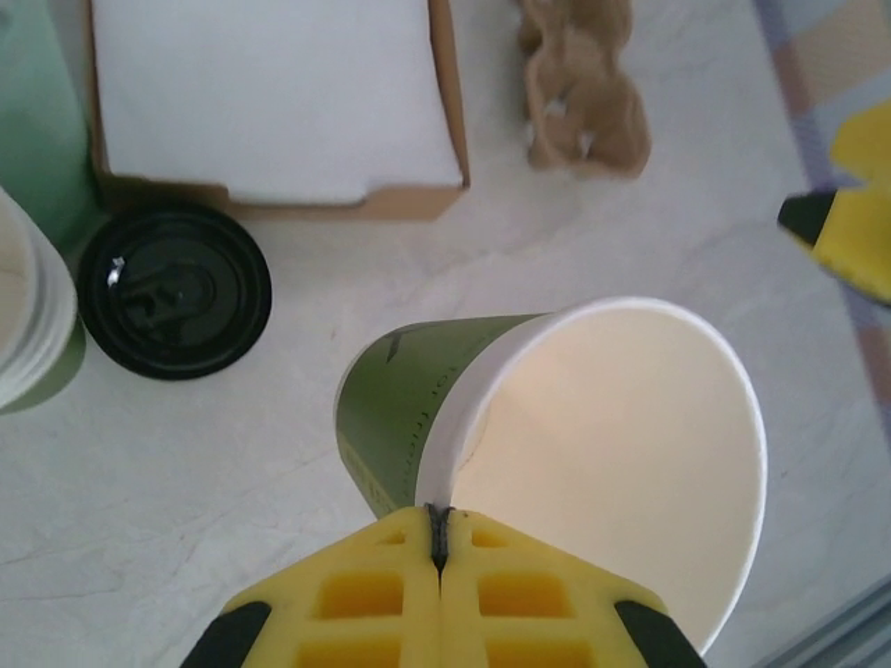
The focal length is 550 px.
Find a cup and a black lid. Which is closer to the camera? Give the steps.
Cup: at (599, 425), depth ~ 16.4 cm
Black lid: at (174, 284), depth ~ 30.0 cm
Comparison: 16.4 < 30.0
Closer to the camera: cup
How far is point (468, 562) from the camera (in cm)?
7.2
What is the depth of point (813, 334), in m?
0.54
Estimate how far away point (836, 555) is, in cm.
50.0
